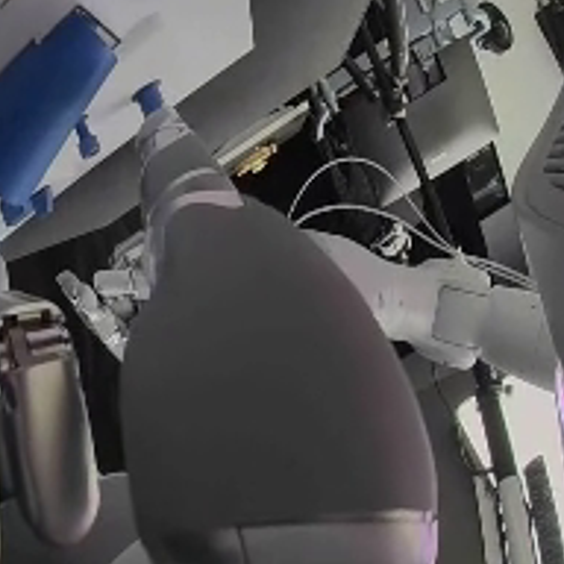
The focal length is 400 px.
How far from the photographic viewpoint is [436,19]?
53.61 inches

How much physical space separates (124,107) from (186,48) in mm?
53

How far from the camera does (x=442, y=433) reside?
242.4cm

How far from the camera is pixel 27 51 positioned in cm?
9.9

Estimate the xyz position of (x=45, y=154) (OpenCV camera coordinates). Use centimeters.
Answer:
(-7.9, -3.6, 11.5)

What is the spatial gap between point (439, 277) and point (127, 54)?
519mm

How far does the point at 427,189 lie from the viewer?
832 mm

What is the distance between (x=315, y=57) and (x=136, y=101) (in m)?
0.373

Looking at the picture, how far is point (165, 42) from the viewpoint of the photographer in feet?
0.643

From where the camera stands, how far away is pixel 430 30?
4.564 ft

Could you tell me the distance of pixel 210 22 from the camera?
0.222m

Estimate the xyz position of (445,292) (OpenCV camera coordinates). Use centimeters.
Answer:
(23.7, 1.3, 58.0)

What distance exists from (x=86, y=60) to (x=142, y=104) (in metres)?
0.126

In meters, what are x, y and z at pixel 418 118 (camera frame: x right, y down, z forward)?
(0.540, -0.465, 1.482)

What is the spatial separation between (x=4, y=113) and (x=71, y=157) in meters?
0.173

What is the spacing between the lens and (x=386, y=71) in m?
0.835

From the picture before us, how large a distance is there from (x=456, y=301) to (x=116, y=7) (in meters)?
0.549

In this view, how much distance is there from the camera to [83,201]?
1.482 feet
